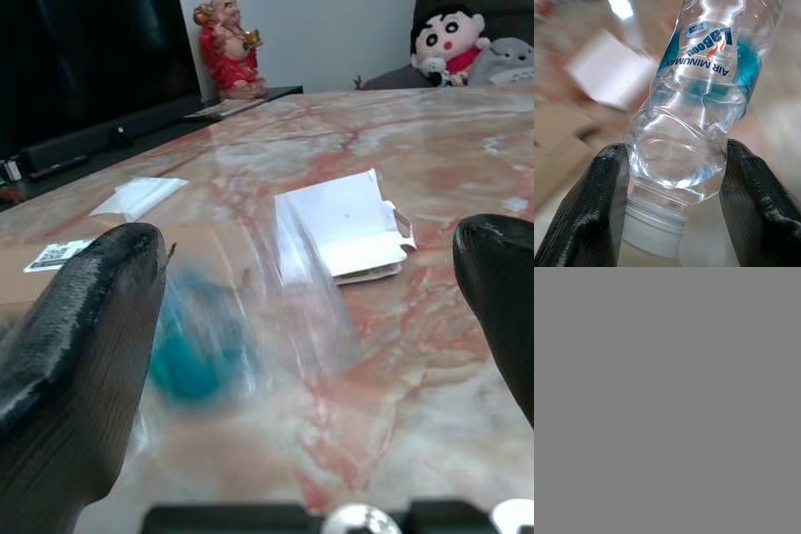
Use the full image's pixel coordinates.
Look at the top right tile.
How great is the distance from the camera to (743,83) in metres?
0.102

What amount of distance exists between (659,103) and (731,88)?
3.2 centimetres

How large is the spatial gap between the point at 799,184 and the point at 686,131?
106 millimetres

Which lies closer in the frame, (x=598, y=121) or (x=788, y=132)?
(x=788, y=132)

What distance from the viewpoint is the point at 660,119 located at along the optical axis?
0.096m

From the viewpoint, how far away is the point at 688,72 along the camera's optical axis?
0.333ft

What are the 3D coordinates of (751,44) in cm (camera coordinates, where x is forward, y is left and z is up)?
(10.4, -3.8, 4.0)

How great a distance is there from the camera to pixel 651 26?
15.61 inches

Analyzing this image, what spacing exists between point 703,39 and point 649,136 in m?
0.050

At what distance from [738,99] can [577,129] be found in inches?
7.48

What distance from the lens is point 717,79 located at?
0.326 ft

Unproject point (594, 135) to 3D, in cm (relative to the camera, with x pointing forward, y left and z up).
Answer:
(23.9, 7.9, -0.2)

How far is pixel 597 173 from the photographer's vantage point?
0.234 ft

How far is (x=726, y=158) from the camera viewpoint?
90 mm

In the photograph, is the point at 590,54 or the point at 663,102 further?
the point at 590,54

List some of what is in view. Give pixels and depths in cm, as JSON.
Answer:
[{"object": "bottle", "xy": [702, 106], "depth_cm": 9.6}]

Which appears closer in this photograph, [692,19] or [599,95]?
[692,19]

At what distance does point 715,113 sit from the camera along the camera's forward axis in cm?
9.6
